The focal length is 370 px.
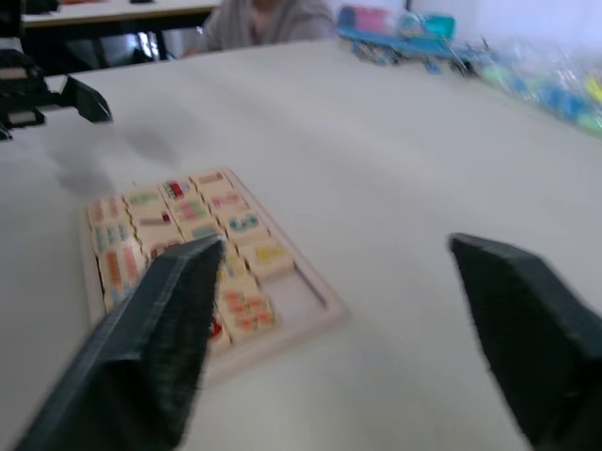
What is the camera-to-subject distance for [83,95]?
0.32m

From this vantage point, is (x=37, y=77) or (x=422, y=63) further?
(x=422, y=63)

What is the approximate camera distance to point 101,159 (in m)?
0.37

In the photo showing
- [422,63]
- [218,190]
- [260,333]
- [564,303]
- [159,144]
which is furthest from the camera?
[422,63]

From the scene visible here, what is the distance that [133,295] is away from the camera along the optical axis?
65mm

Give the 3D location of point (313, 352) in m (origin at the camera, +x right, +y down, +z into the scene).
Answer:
(0.009, 0.073, 0.196)

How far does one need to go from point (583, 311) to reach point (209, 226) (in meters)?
0.24

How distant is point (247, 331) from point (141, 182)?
199mm

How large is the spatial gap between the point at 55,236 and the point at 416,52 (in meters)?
0.68

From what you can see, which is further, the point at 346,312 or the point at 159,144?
the point at 159,144

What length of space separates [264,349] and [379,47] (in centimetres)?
70.8

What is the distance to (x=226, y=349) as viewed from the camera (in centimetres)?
19.5

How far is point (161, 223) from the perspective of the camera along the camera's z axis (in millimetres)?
280

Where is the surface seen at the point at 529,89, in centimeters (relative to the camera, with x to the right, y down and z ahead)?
(32.8, -18.1, 50.5)

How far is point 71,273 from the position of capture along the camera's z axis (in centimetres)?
24.3

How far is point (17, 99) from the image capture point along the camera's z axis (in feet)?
1.05

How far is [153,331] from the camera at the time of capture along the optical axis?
60 millimetres

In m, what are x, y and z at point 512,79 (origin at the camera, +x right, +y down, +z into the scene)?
(0.322, -0.207, 0.536)

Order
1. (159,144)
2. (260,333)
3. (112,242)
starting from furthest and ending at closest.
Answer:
1. (159,144)
2. (112,242)
3. (260,333)

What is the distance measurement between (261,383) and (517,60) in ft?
1.97

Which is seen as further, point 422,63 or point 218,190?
point 422,63

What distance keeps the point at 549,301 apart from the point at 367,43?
2.629ft

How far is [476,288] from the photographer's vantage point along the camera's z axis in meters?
0.09
